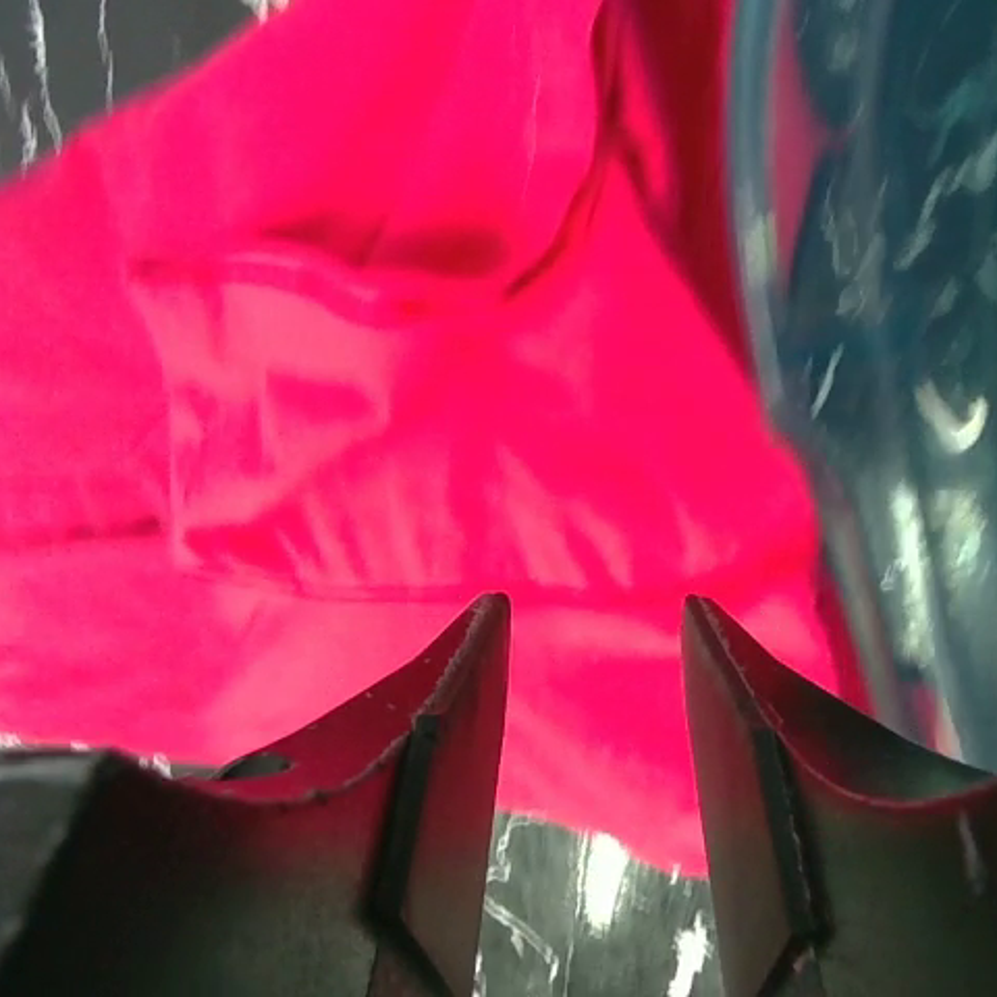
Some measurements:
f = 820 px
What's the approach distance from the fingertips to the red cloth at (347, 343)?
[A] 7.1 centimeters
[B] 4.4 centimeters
[A]

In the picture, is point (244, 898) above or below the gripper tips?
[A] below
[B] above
[A]

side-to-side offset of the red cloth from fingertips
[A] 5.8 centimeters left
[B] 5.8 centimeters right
[A]

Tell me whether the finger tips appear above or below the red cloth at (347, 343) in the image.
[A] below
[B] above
[A]

